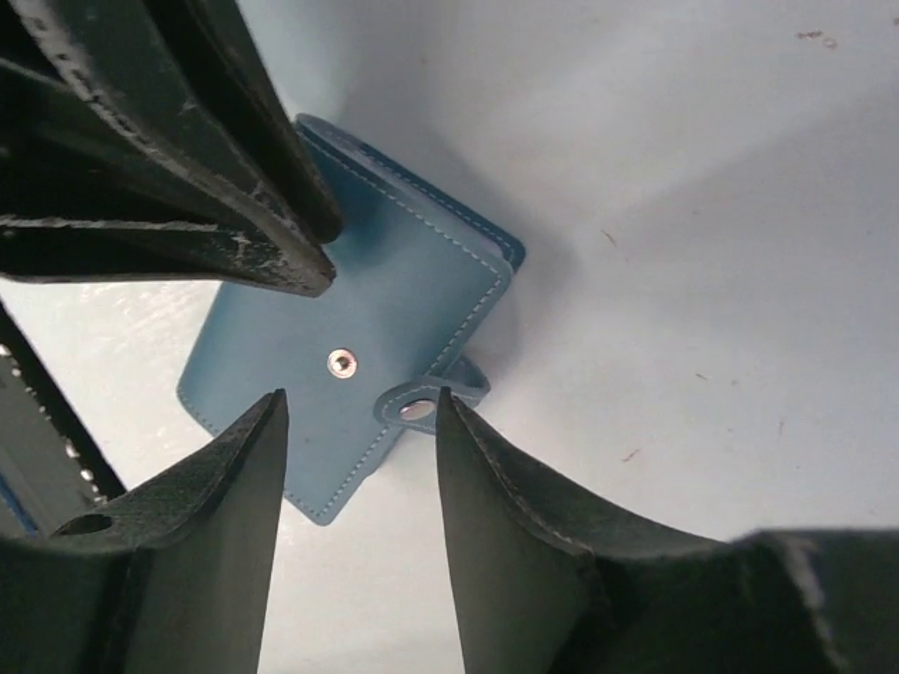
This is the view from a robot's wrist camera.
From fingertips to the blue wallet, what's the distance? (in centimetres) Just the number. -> 3.0
